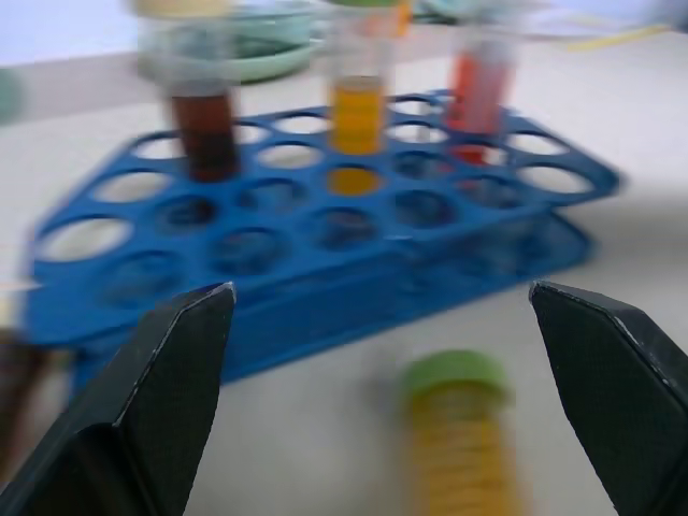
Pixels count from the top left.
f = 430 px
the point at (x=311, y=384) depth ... 16.4 cm
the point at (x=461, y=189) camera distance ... 19.2 cm
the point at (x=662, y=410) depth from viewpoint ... 6.0 cm
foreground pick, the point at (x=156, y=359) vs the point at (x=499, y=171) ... The point at (x=156, y=359)
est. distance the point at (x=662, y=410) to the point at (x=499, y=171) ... 15.2 cm
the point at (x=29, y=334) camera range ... 12.3 cm
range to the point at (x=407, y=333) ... 18.3 cm
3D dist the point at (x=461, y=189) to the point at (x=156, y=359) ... 15.9 cm
